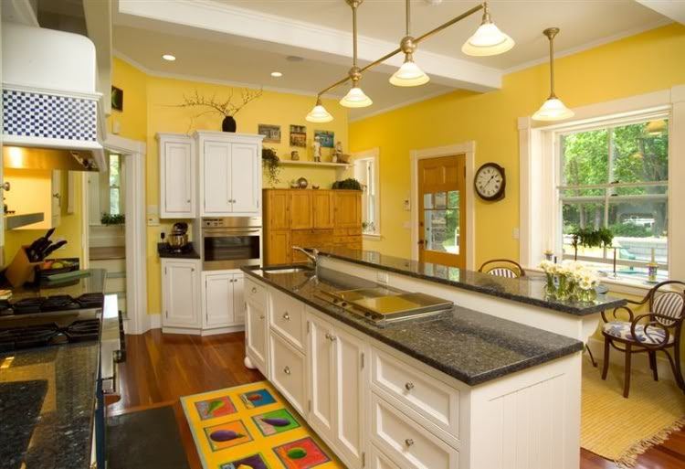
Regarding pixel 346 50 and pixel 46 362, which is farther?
pixel 346 50

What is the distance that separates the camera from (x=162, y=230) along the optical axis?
4816 millimetres

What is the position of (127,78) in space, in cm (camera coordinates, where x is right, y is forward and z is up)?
(-224, 432, 163)

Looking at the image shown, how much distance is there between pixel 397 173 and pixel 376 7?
322cm

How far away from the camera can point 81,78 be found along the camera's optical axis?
1424 millimetres

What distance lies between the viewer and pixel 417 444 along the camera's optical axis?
1567 millimetres

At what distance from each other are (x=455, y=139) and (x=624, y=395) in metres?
3.24

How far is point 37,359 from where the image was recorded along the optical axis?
1439 millimetres

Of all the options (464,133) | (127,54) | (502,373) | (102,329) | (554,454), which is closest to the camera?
(502,373)

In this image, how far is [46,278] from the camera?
2.81m

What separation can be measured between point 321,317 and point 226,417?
1.16 meters

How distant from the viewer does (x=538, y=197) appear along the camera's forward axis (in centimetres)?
440

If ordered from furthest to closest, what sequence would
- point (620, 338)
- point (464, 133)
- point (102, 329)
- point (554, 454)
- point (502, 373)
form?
point (464, 133)
point (620, 338)
point (102, 329)
point (554, 454)
point (502, 373)

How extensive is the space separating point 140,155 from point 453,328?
4043 millimetres

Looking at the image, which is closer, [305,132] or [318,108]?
[318,108]

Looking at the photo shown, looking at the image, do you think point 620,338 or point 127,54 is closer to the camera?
point 620,338

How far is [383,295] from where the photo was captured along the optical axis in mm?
2383

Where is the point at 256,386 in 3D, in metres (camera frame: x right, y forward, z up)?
(-0.68, 3.26, -1.19)

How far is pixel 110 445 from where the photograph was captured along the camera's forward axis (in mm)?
2389

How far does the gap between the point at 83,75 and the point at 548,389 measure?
6.66 ft

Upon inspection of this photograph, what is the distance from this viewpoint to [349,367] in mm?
2014

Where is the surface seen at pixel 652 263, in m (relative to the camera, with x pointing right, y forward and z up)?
(2.66, 3.55, -0.25)

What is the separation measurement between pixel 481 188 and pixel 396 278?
2.70 metres
